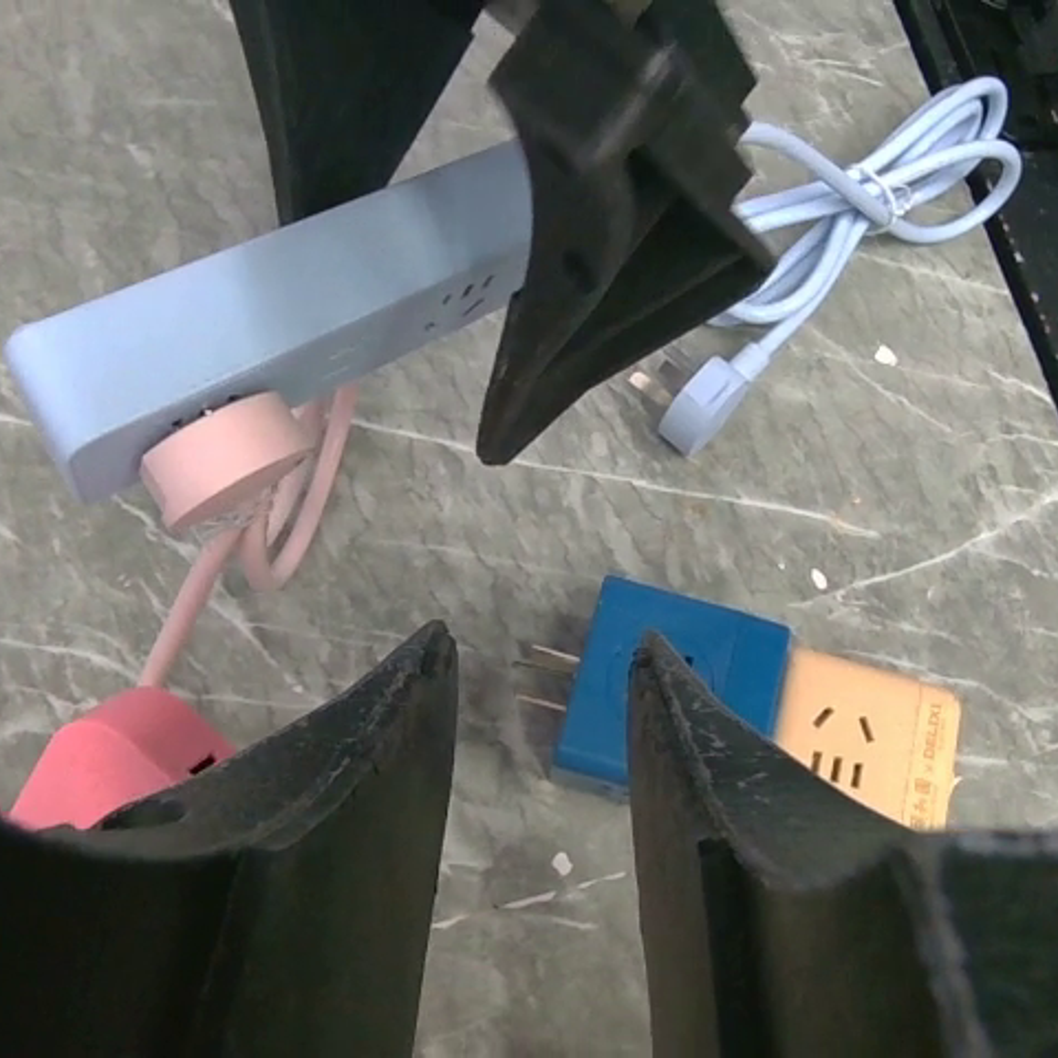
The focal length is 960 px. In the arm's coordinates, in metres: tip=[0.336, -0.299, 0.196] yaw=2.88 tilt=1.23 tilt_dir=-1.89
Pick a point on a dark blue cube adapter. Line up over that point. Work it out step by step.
Dark blue cube adapter: at (730, 644)
Where the gripper would land: (480, 764)
Gap right in the picture ≈ 0.070 m
Gap up in the picture ≈ 0.030 m
Picture right, in the arm's axes = (cos(yaw), sin(yaw)) = (cos(2.88), sin(2.88)) = (-0.966, 0.259)
Picture up, in the arm's axes = (-sin(yaw), cos(yaw)) = (-0.259, -0.966)
Move = gap right × picture right + gap up × picture up = 0.070 × (-0.966, 0.259) + 0.030 × (-0.259, -0.966) = (-0.075, -0.011) m
Goal = tip + move = (0.336, -0.299) + (-0.075, -0.011) = (0.261, -0.310) m
Distance to move = √((-0.075)² + (-0.011)²) = 0.076 m
Lined up already (within 0.02 m)? 0.076 ≥ 0.02, so no
